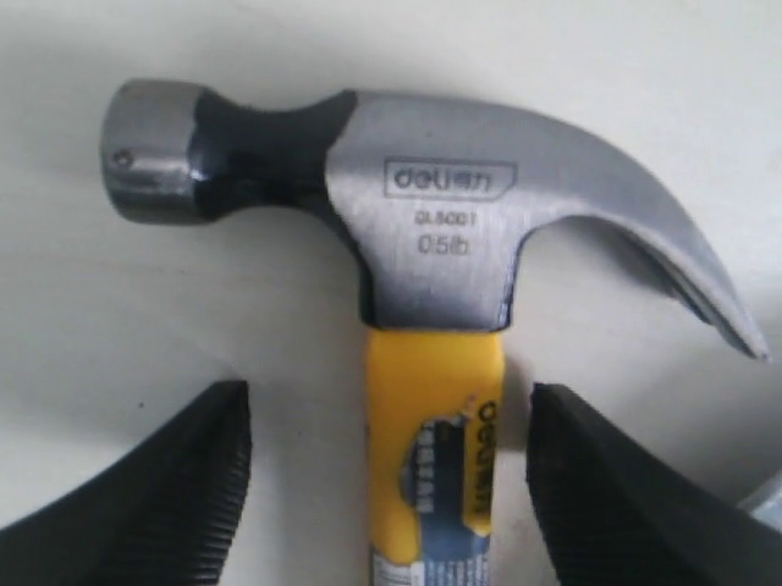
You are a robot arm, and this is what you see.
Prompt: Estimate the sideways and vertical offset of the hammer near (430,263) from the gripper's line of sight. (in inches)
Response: 0.2 inches to the right and 1.5 inches up to line up with the hammer near (430,263).

